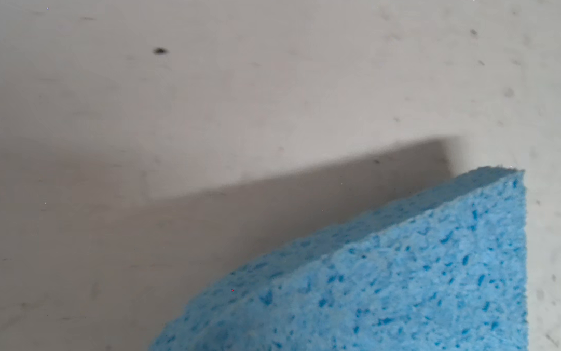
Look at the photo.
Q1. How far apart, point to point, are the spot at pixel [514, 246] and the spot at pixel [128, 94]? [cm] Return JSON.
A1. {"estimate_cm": 13.1}

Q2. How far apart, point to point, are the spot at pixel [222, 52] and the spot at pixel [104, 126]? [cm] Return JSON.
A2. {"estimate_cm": 4.4}

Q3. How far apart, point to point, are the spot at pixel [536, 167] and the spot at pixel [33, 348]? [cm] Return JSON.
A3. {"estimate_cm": 19.0}

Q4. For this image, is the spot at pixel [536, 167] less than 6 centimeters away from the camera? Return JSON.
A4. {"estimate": false}

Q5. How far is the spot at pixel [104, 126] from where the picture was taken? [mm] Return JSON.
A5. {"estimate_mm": 105}

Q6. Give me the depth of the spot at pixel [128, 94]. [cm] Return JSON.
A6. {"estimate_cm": 10.8}

